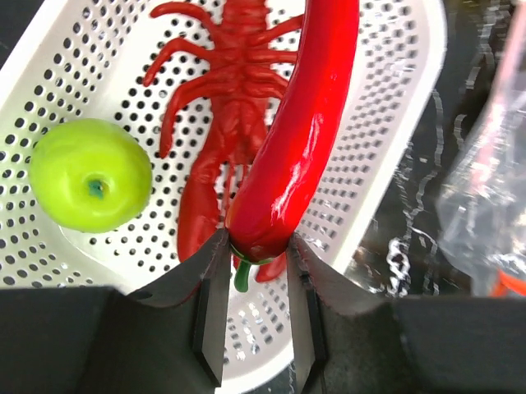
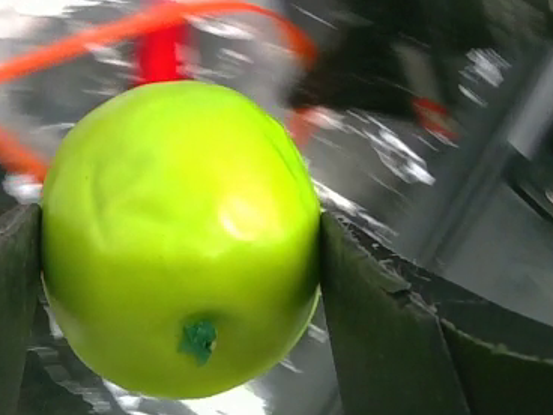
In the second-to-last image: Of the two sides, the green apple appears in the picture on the left.
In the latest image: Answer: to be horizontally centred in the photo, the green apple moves right.
